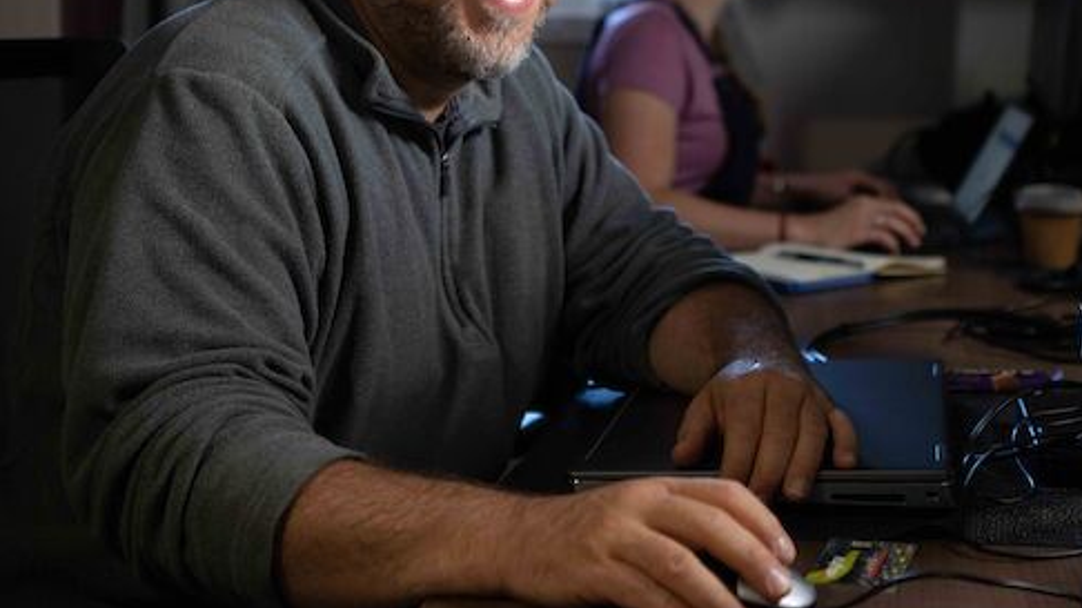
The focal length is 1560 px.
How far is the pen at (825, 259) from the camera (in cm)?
203.0
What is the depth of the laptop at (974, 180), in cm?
240.8
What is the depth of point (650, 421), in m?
1.08
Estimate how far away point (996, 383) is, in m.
1.31
